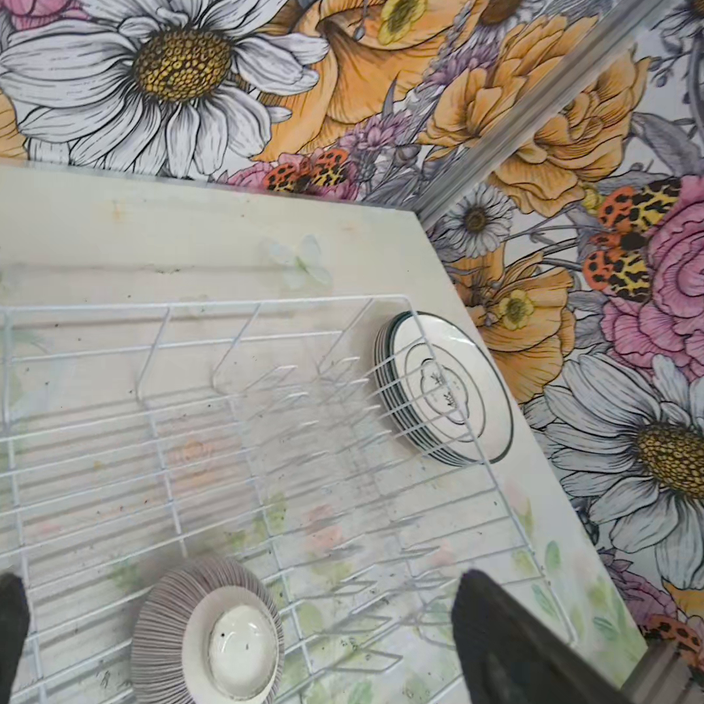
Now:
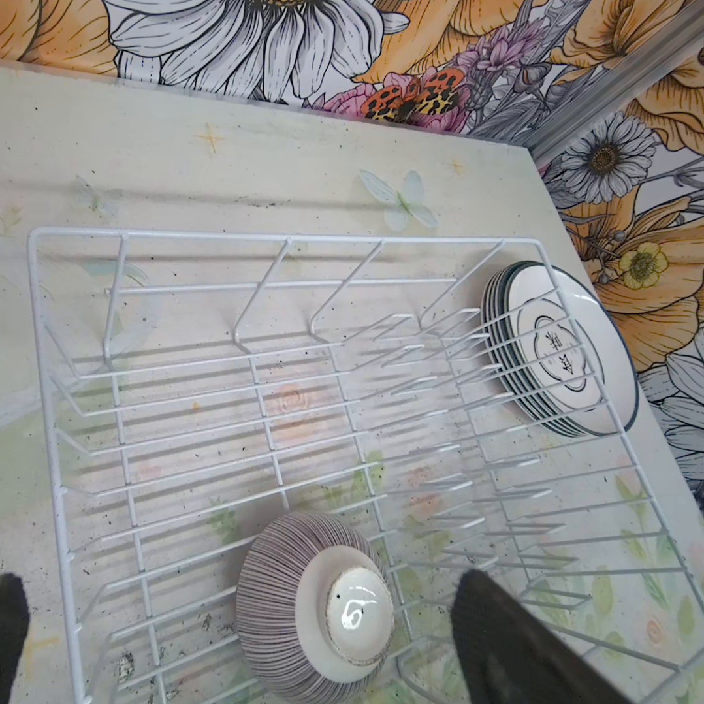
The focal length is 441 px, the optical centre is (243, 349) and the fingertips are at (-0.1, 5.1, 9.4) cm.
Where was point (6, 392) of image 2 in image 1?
out of view
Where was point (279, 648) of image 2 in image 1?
[168, 694]
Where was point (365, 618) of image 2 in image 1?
[249, 654]
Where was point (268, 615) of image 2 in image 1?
[159, 662]
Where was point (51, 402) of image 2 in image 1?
out of view
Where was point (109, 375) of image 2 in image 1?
[6, 440]
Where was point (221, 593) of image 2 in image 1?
[117, 647]
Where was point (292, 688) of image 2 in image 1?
out of view
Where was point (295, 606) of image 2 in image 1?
[182, 649]
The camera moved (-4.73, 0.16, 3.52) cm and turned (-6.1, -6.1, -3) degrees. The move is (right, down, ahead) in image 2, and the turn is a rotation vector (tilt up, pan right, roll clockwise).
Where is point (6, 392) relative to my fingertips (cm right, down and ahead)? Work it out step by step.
In image 1: out of view, so can't triangulate
Estimated depth: about 30.3 cm
Right of the camera: about -16.2 cm
Down from the camera: about 2.8 cm
Offset = (right, down, depth) - fingertips = (-16.2, 2.8, 30.3) - (-0.1, 5.1, 9.4) = (-16.1, -2.3, 20.9) cm
Between the fingers? no
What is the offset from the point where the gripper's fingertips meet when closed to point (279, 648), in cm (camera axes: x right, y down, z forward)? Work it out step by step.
In image 1: (168, 694)
Lens distortion: small
With the camera's turn undone = (168, 694) rotated by (6.1, 6.1, 3) degrees = (204, 617)
Disparity in x = 204 - 279 = -75 px
Pixels from centre = 204 - 243 = -39 px
Depth = (focal length * move right - pixels from centre * move ahead) / disparity = (441 * (-4.73) - (-39) * 3.52) / (-75) = (-2085.93 - (-137.28)) / (-75) = -1948.65 / (-75) = 26.0 cm
Right of the camera: about 2.1 cm
Down from the camera: about 16.5 cm
Offset = (right, down, depth) - fingertips = (2.1, 16.5, 26.0) - (-0.1, 5.1, 9.4) = (2.2, 11.4, 16.6) cm
Between the fingers? no
